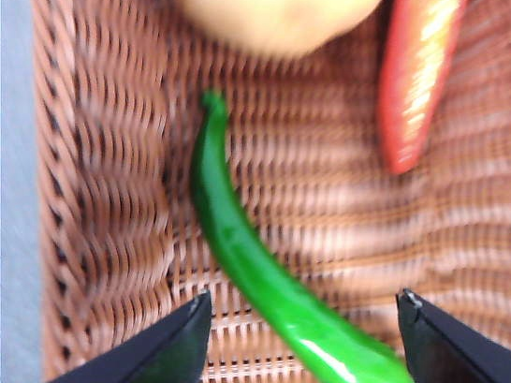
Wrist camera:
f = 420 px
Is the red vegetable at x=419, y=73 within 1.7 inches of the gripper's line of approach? nope
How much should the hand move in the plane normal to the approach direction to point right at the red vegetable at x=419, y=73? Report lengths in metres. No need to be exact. right by 0.05, up by 0.07
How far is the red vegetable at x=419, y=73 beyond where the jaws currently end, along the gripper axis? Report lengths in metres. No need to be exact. 0.09
